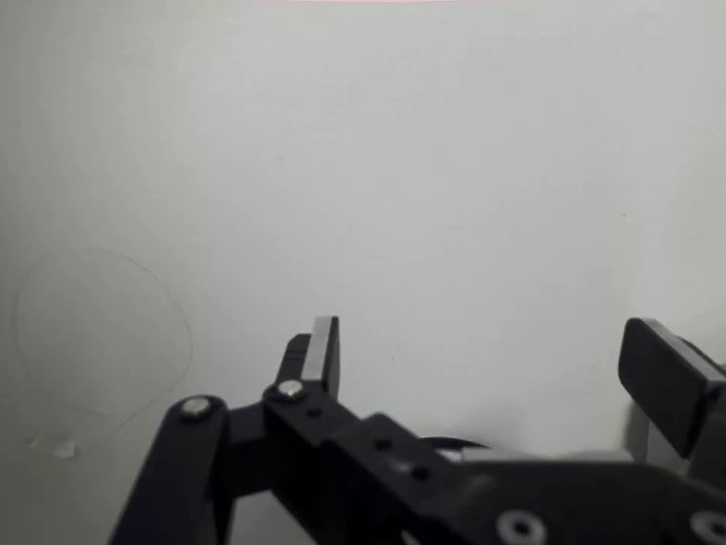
[request] Please tell me the depth of the spot at pixel (x=240, y=401) as seen from the camera.
A. 62.1 cm B. 13.3 cm C. 28.8 cm
[reply] C.
[request] Please tell me the depth of the spot at pixel (x=345, y=296) as seen from the camera.
A. 26.7 cm B. 6.0 cm C. 12.7 cm
[reply] A.
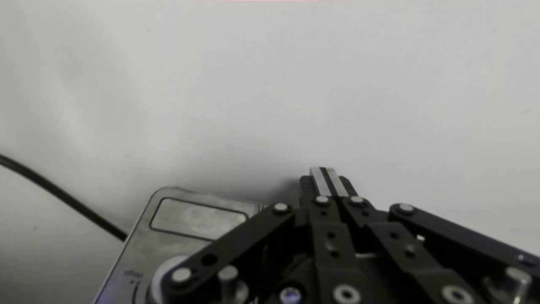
[request] Please tell me the depth of the spot at pixel (x=34, y=185) as seen from the camera.
A. 24.0 cm B. 11.0 cm
[reply] A.
[request] Please tell me the depth of the outlined rectangle located at (x=198, y=219) as seen from the camera.
A. 9.0 cm B. 4.2 cm C. 19.1 cm D. 40.8 cm
[reply] C.
